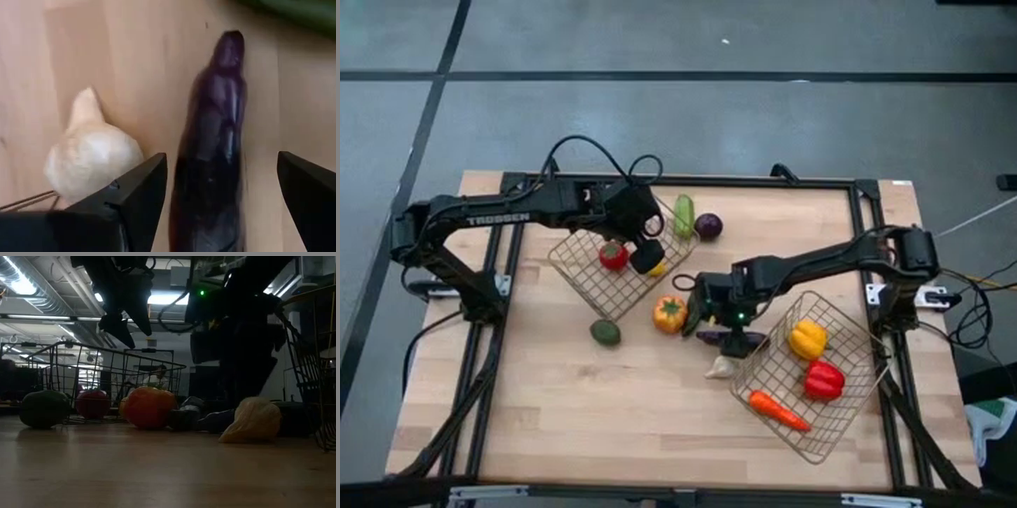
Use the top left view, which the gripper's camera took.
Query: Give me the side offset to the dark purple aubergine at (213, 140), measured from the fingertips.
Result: Left 0.2 in
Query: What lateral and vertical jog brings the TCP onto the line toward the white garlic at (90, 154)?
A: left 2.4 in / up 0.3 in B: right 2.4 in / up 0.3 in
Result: A
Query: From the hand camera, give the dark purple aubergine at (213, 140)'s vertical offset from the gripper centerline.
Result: Up 0.6 in
